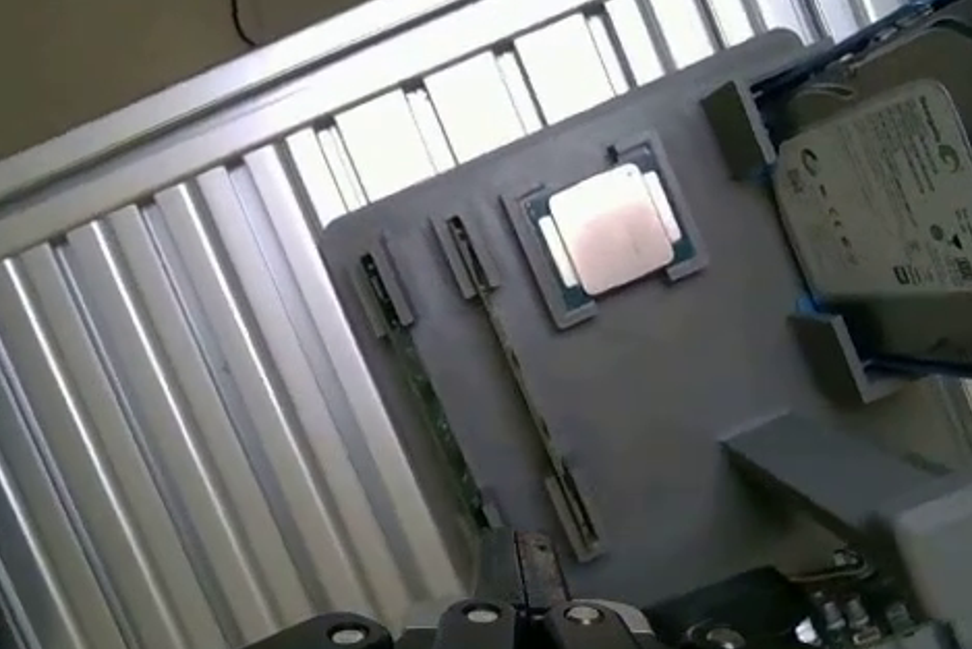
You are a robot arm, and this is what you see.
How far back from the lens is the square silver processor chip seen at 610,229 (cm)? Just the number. 31.1
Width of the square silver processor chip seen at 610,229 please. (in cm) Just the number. 4.9
